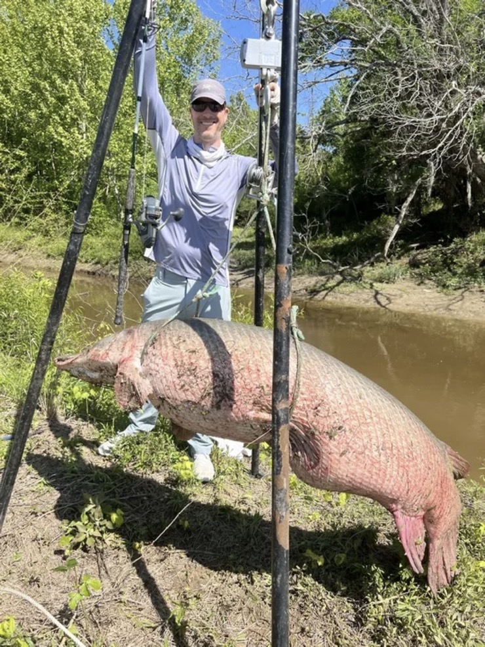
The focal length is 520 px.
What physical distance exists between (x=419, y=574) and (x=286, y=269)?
66.3 inches

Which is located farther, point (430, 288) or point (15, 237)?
point (430, 288)

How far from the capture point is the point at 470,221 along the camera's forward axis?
484 inches

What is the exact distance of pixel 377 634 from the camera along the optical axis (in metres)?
2.27

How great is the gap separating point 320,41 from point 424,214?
574cm

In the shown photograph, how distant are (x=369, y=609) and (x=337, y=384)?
3.66ft

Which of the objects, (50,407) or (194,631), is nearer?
(194,631)

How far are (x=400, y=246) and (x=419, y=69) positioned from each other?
428 centimetres

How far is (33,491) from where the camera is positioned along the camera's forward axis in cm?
300

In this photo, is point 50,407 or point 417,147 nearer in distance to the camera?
point 50,407

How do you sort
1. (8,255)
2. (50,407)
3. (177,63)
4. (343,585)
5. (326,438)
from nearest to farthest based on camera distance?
(326,438)
(343,585)
(50,407)
(8,255)
(177,63)

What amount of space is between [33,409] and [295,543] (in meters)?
1.57

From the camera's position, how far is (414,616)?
227 centimetres

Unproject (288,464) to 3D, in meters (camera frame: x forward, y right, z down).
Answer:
(1.61, 0.14, 0.44)

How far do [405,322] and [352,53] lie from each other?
5644 millimetres

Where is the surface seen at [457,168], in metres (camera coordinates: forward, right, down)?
(10.98, 4.59, -3.31)

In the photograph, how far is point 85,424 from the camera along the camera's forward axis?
12.6 ft

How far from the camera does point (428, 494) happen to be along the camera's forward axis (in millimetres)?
2113

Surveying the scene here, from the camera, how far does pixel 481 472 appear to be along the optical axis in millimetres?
4316

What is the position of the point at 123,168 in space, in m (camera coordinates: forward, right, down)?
(16.81, -3.88, -5.04)

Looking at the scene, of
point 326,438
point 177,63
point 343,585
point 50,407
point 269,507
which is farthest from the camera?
point 177,63

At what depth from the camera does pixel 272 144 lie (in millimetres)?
2475

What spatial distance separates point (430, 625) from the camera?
222 cm
